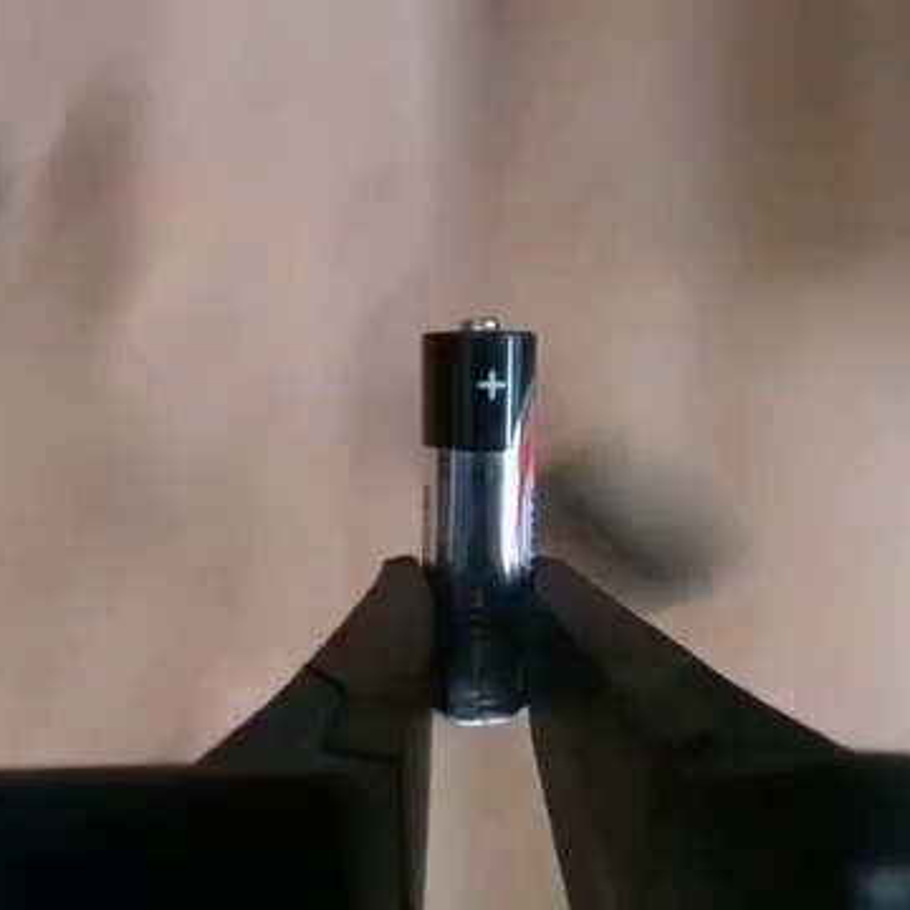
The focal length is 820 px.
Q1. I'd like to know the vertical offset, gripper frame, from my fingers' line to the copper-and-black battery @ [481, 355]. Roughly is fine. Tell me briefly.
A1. Roughly 3 centimeters up.

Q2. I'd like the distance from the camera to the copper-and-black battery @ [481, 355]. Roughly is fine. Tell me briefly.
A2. Approximately 9 centimeters.

